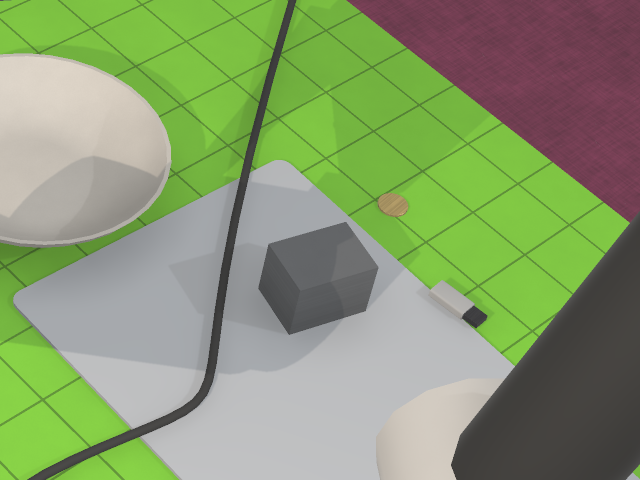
Q1. Estimate how far from the lens the coin at (392,205) is.
A1. approx. 136 centimetres

Q2. Estimate the real-world distance between the block at (317,277) and the plug at (457,304).
A2. approx. 11 centimetres

Q3. How far away does the plug at (457,304) sit from the point where this was shot?
A3. approx. 129 centimetres

Q4. What is the true 3D distance from the coin at (392,205) to the spot at (50,149)?
A4. approx. 24 centimetres

Q5. Estimate the camera's range to the spot at (67,100).
A5. approx. 135 centimetres

Q6. Give me the range from the camera to the block at (317,277).
A6. approx. 123 centimetres

